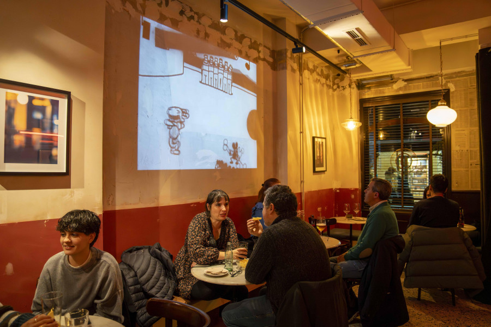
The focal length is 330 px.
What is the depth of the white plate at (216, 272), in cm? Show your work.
Opposite edges: (204, 272), (228, 272)
Physical size ≈ 17.9 cm
Size in pixels = 228 - 204 = 24 px
Distance = focal length × physical size / size in pixels = 330 × 17.9 / 24 = 246.1 cm
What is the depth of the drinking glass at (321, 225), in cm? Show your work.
Opposite edges: (319, 216), (321, 234)
Physical size ≈ 20.6 cm
Size in pixels = √((321 - 319)² + (234 - 216)²) = 18 px
Distance = focal length × physical size / size in pixels = 330 × 20.6 / 18 = 377.7 cm
